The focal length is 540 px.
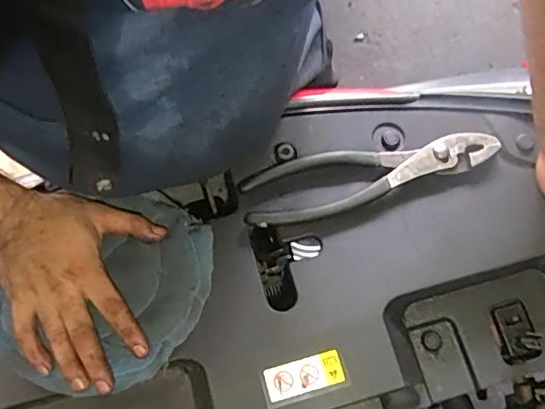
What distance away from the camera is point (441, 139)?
0.517 meters

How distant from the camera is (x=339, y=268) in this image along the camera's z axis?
1.587ft

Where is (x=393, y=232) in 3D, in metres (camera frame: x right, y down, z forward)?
(0.113, 0.026, 0.499)

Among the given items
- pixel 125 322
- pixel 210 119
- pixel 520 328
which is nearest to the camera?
pixel 210 119

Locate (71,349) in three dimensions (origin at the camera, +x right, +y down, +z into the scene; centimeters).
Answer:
(-16.3, 11.7, 43.3)

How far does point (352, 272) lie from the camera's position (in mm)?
482

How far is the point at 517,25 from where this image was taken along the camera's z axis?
1.649 m

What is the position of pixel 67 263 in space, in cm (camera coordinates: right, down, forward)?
(-16.7, 4.8, 43.5)

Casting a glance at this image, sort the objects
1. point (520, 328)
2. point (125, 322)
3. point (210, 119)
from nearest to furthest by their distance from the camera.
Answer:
point (210, 119) < point (125, 322) < point (520, 328)

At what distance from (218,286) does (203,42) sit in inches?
9.34

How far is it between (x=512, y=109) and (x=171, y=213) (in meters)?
0.352

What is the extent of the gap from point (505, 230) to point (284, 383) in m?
0.253

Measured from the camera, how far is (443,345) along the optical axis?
498 mm

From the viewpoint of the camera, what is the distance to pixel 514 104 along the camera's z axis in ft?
1.756

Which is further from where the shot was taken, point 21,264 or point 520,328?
point 520,328

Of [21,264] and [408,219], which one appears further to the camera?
[408,219]

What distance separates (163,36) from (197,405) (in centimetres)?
30.9

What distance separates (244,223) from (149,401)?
0.173m

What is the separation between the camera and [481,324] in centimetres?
50.5

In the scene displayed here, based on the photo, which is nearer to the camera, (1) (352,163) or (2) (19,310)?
(2) (19,310)

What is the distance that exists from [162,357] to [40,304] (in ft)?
0.357

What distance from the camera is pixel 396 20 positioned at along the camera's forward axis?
167.9 cm

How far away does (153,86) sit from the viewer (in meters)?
0.320
